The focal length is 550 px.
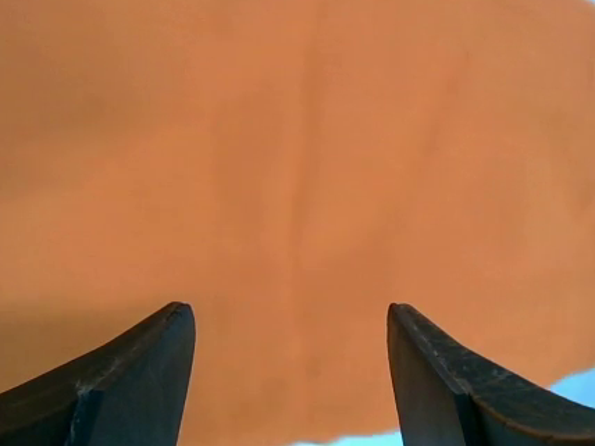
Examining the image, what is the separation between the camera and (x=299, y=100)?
0.774ft

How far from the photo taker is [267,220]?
23.7 centimetres

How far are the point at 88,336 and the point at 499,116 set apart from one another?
247 millimetres

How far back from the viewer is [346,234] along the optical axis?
0.258m

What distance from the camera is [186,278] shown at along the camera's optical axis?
8.98 inches

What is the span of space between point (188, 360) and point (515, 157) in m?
0.259

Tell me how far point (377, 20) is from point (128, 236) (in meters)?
0.145

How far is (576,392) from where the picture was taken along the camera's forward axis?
0.450m

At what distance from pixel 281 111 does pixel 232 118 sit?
22 mm

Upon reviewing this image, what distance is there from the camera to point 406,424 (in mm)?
117

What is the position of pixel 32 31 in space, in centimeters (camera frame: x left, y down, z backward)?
(8.7, -6.3, -18.3)

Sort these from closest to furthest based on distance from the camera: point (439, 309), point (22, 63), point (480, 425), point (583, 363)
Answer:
point (480, 425) → point (22, 63) → point (439, 309) → point (583, 363)

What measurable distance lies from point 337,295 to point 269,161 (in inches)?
2.92

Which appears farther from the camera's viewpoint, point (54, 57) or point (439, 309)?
point (439, 309)

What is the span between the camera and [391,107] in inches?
10.15

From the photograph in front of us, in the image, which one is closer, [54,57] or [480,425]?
[480,425]

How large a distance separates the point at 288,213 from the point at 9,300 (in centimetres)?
11.5

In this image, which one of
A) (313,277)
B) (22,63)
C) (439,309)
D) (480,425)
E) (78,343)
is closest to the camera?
(480,425)

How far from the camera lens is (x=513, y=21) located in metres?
0.301

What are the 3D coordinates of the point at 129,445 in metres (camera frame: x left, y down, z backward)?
(0.030, 0.040, -0.096)

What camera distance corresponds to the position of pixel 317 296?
0.257 m

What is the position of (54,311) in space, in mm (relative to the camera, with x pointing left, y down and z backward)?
(92, 34, -206)
